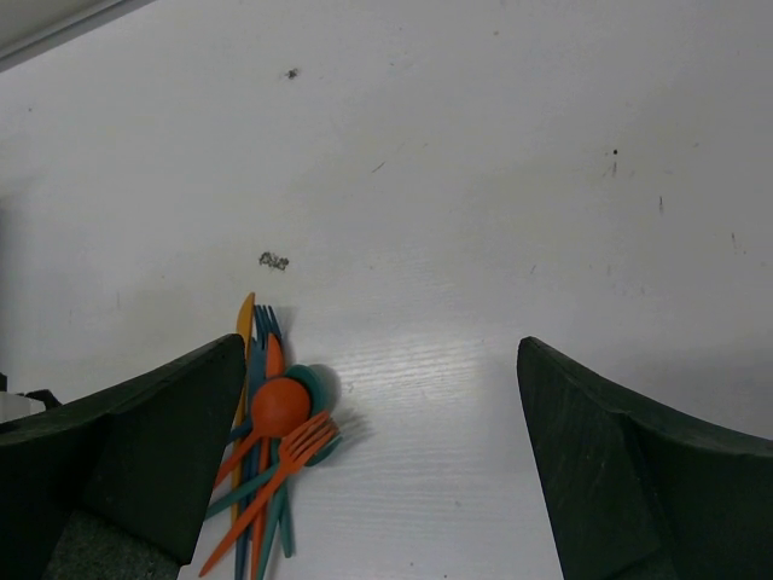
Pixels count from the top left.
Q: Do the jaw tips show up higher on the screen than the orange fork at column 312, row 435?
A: yes
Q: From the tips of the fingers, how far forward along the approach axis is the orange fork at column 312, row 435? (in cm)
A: 4.8 centimetres
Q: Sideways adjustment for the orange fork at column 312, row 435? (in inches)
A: 2.1 inches to the left
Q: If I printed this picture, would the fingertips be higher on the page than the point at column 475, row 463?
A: yes
